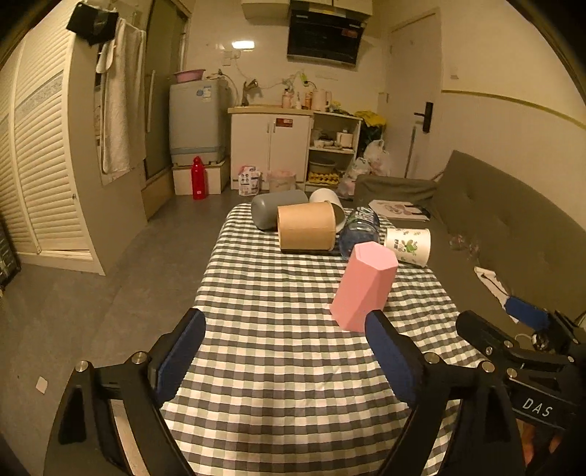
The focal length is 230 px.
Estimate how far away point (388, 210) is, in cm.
110.0
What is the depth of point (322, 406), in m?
0.172
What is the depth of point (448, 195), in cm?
101.3
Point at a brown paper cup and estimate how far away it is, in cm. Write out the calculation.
Position in the image: (306, 225)
Edge pixels: (277, 226), (335, 226)
Span in pixels = 335 - 277 = 58 px
Actual span ~ 9.0 cm
Depth = focal length * actual span / span in pixels = 230 * 9.0 / 58 = 35.7 cm
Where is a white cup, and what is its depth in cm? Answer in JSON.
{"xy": [410, 243], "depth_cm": 34.6}
